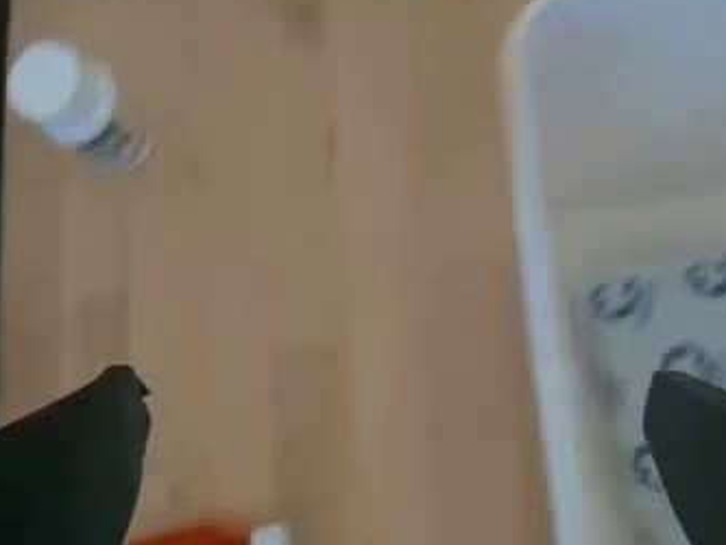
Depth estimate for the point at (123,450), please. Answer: around 3.4 in
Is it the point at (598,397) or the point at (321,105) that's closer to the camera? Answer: the point at (598,397)
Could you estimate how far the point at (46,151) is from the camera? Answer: around 18.4 in
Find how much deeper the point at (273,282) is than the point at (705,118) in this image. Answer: around 4.7 in
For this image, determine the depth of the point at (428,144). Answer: around 16.9 in
